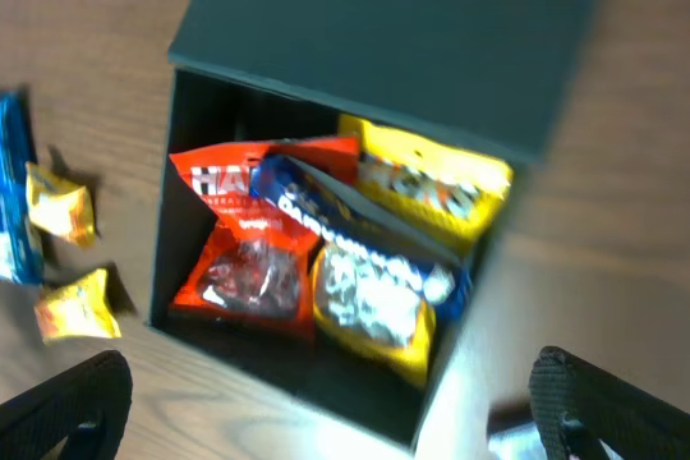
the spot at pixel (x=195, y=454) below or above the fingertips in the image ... below
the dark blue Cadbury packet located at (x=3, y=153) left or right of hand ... left
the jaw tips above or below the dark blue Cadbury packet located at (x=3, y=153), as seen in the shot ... below
